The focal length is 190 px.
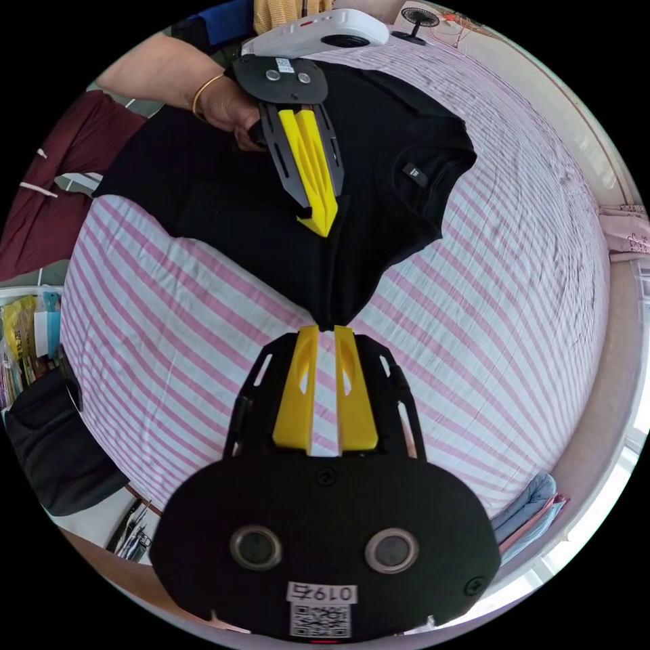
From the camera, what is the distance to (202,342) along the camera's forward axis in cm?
25.3

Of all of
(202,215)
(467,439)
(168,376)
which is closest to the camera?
(202,215)

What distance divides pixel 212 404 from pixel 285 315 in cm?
19.5

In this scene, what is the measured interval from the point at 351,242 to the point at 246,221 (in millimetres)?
157

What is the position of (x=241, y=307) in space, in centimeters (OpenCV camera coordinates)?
(-12.3, -3.0, 25.3)

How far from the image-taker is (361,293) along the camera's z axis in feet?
0.81

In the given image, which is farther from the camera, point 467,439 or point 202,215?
point 467,439

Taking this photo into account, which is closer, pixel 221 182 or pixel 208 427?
pixel 221 182

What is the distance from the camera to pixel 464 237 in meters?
0.26

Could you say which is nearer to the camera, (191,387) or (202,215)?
(202,215)

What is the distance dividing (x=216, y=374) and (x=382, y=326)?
264mm

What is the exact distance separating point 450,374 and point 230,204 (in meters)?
0.45

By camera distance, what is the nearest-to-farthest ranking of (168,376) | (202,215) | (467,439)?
1. (202,215)
2. (168,376)
3. (467,439)

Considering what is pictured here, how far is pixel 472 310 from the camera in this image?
27.3cm

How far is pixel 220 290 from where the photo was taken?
0.817 ft

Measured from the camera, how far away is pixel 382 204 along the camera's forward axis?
24.3 cm

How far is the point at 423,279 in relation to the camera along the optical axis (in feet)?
0.88

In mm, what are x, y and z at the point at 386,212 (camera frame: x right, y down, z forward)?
(88, -172, 242)

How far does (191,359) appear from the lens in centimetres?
25.4

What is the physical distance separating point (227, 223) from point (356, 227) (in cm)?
19.2

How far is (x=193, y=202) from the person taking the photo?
21.7 cm

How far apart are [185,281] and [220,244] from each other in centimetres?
8.3

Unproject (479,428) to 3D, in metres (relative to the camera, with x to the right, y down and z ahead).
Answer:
(0.340, 0.222, 0.305)
